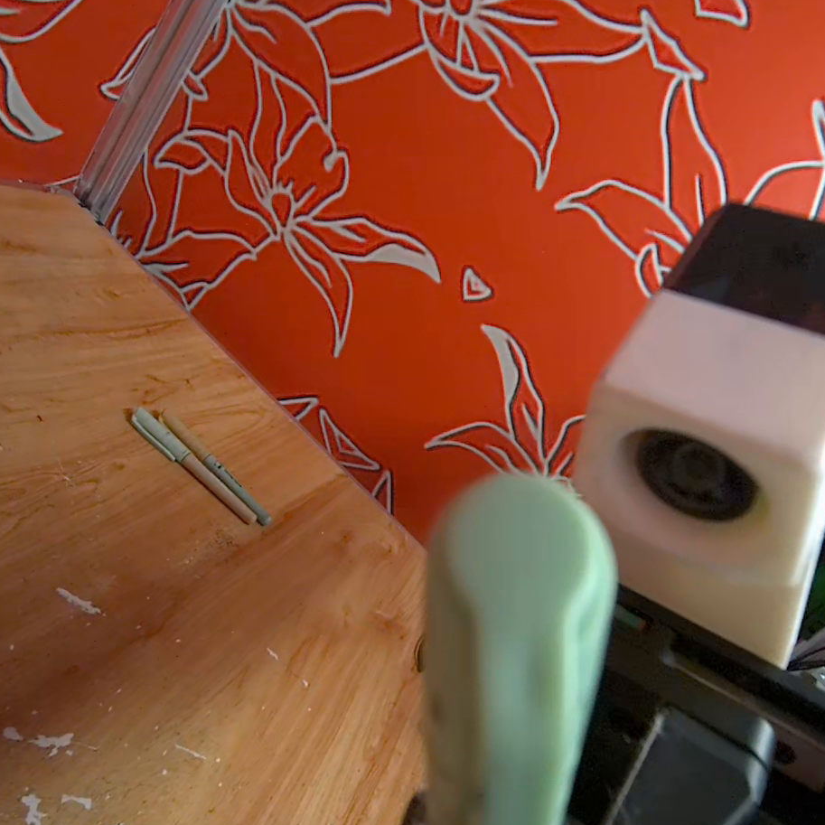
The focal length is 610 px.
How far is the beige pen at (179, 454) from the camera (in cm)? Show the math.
True size ≈ 14.1 cm
Endpoints: (132, 411), (254, 523)
Size in the image = sqrt((254 - 132)^2 + (523 - 411)^2) = 166 px
Distance from the camera = focal length * true size / size in the image = 610 * 14.1 / 166 = 51.8 cm
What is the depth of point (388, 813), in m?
0.453
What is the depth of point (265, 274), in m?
0.791
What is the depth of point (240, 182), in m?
0.766
